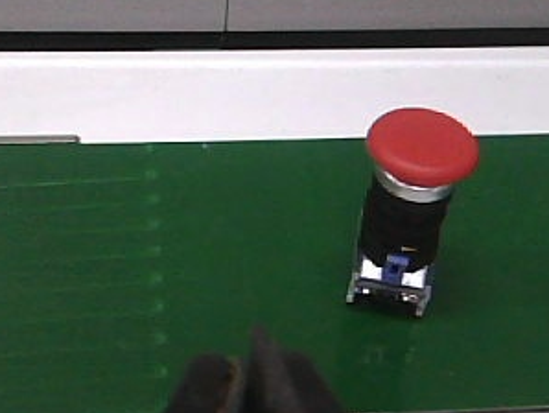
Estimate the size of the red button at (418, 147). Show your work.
True size ≈ 3.8 cm
Edge pixels: (367, 147), (478, 147)
Apparent size = 478 - 367 = 111 px
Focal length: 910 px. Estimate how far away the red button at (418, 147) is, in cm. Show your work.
Distance from the camera = focal length × true size / apparent size = 910 × 3.8 / 111 = 31.2 cm
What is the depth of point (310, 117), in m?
0.54
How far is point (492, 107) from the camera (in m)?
0.56
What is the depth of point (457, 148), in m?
0.31
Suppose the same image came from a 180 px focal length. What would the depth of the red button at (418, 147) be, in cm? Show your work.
Distance from the camera = focal length × true size / apparent size = 180 × 3.8 / 111 = 6.2 cm
